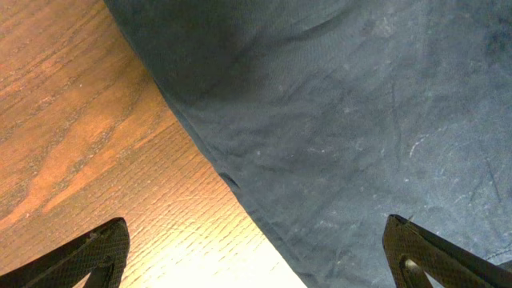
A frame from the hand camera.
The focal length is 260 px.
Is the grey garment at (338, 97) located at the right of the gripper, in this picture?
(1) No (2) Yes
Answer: 2
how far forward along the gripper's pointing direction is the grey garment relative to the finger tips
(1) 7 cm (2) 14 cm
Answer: 2
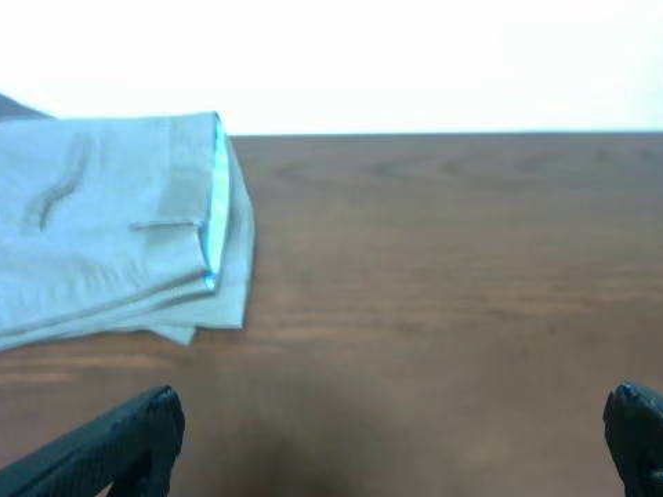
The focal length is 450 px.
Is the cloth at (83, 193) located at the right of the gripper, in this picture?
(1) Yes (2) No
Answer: 2
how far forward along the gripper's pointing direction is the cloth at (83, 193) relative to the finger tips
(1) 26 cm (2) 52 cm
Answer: 1
